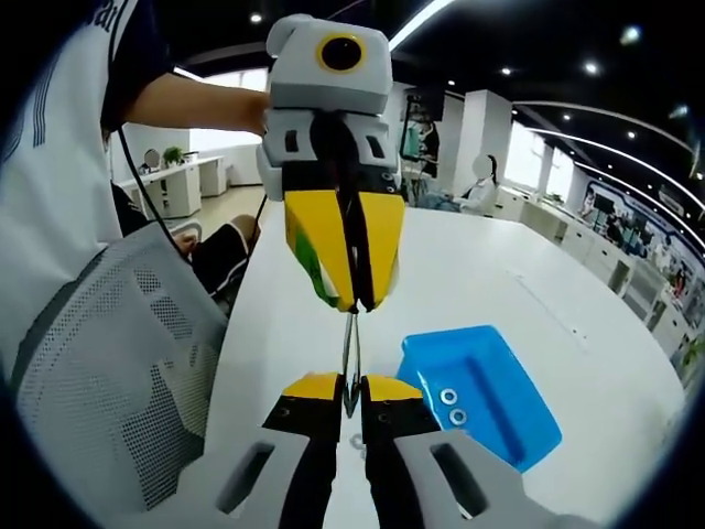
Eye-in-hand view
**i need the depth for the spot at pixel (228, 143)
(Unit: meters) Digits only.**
3.516

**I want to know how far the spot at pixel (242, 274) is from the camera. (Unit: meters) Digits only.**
0.801

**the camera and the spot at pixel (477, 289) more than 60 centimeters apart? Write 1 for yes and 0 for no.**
0

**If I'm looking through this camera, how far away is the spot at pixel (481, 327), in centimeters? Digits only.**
23.3

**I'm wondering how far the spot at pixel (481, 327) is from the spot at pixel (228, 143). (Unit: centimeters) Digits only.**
484.9

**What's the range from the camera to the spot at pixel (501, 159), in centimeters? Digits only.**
340.5

